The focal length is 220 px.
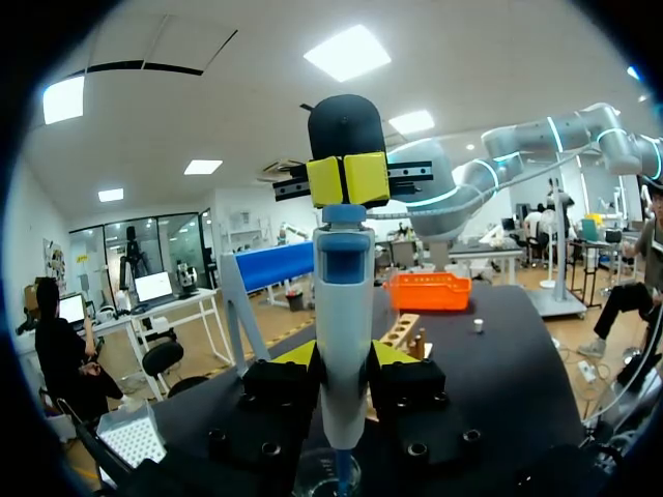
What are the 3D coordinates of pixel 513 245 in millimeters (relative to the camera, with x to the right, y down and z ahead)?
(1534, -120, 1538)

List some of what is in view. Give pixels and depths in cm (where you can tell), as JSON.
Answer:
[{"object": "wooden rack", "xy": [402, 333], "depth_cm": 37.3}, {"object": "orange bin", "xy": [426, 292], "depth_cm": 64.7}, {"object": "white pipette", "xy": [343, 320]}, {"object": "glass beaker", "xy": [325, 475]}, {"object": "small white stopper", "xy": [477, 325], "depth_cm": 45.2}]

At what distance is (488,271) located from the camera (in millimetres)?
2589

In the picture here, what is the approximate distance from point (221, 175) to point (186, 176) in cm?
73.3

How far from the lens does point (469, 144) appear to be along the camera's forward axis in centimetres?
341.1

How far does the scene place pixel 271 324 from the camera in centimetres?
275.9

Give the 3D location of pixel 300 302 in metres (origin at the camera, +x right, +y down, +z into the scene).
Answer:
(-0.616, 0.652, 3.209)

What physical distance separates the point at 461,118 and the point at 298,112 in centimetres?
243.7

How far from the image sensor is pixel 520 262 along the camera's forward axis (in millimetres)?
3546

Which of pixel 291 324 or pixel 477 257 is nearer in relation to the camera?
pixel 477 257

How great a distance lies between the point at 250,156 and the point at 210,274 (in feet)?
11.579

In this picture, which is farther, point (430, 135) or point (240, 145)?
point (430, 135)

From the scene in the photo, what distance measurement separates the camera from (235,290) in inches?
12.56

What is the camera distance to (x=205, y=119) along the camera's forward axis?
179.1cm

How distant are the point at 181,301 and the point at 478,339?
5.959 ft

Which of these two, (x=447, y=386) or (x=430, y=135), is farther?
(x=430, y=135)

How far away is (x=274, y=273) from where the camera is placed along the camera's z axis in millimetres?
393

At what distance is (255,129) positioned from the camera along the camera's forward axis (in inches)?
95.12
